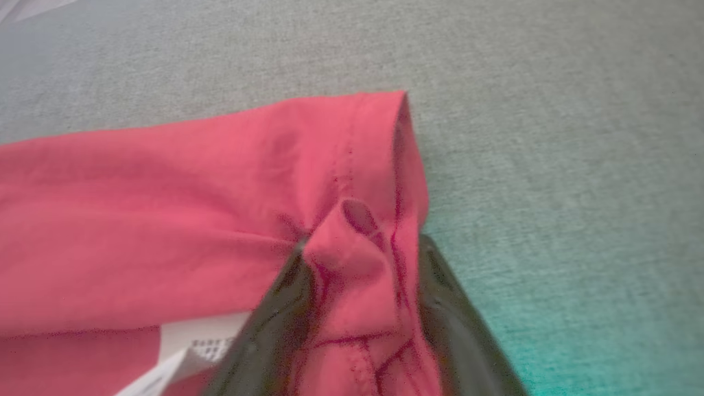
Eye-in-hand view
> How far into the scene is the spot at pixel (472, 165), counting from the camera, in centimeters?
11.1 cm or so.
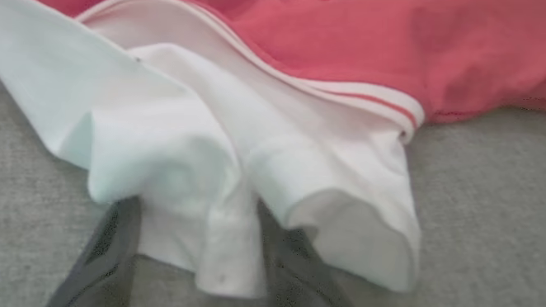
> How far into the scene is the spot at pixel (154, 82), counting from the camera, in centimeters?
9.7 cm or so.
